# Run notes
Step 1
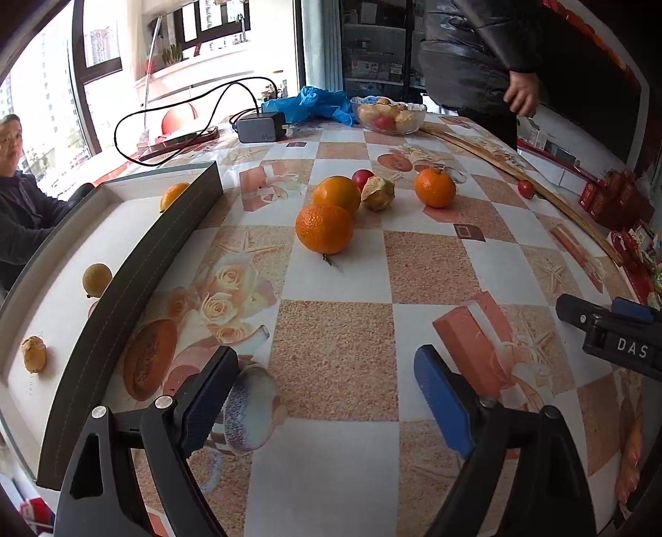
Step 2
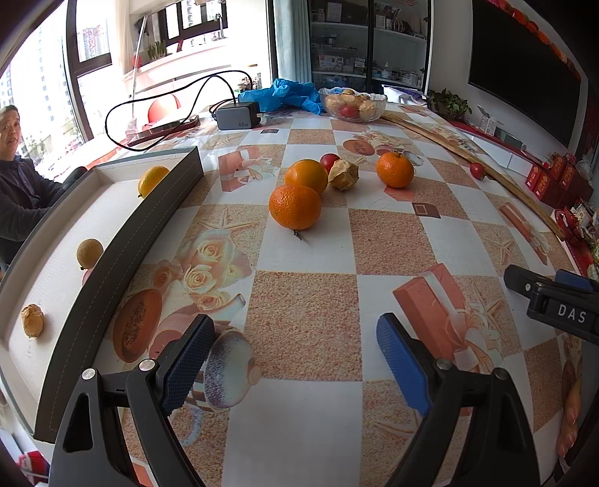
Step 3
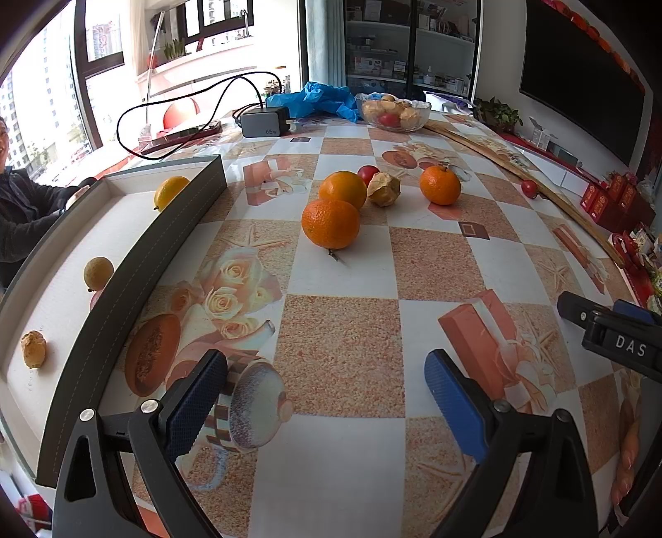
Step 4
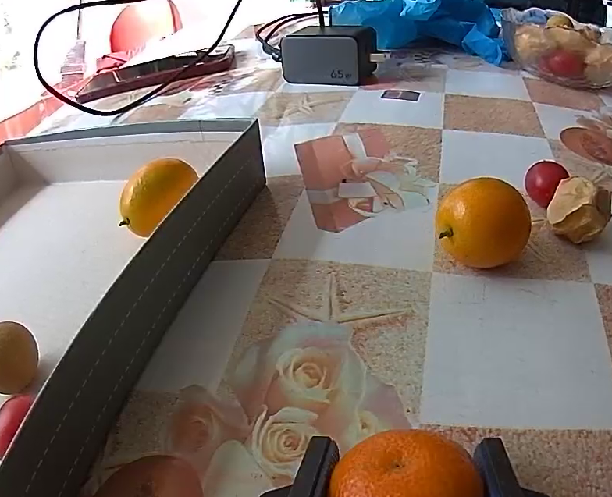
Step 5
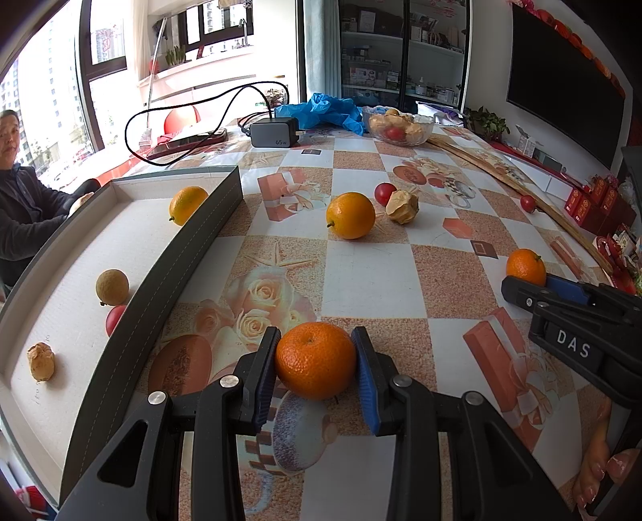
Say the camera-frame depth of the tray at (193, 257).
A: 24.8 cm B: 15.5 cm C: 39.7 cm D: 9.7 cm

B

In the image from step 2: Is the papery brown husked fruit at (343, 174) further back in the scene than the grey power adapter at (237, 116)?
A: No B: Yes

A

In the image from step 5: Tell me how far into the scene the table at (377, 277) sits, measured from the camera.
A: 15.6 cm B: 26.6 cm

A

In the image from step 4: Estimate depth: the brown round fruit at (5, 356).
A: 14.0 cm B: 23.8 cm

A

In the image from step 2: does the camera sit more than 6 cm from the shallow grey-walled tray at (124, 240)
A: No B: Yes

B

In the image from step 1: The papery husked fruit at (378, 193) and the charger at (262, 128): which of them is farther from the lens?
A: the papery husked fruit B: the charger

B

